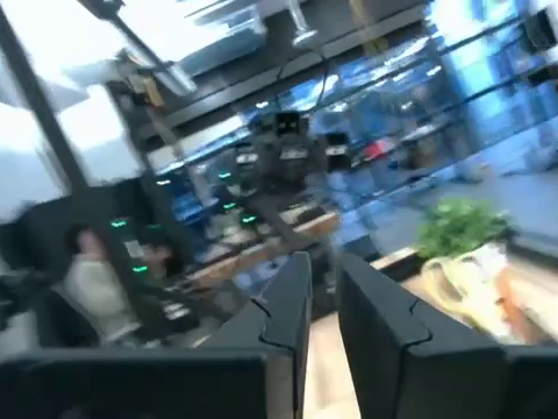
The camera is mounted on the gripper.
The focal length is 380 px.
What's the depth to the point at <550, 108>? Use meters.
Somewhere near 3.289 meters.
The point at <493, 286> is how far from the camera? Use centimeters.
That's 39.9 centimeters.
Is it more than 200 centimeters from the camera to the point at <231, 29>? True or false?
True.
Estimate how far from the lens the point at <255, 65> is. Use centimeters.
The camera is 348.7 centimeters from the point at <255, 65>.
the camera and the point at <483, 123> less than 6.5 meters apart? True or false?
True.
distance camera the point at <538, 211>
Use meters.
Roughly 2.725 meters from the viewpoint.
